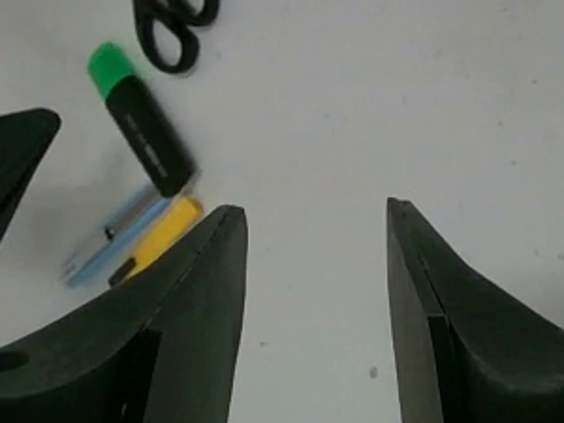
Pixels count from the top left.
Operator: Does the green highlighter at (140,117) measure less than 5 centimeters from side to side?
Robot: Yes.
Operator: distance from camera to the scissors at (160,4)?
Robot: 40.1 centimeters.
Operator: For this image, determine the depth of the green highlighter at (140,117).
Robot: 40.1 centimeters.
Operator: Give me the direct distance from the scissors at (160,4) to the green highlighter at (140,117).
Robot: 6.2 centimeters.
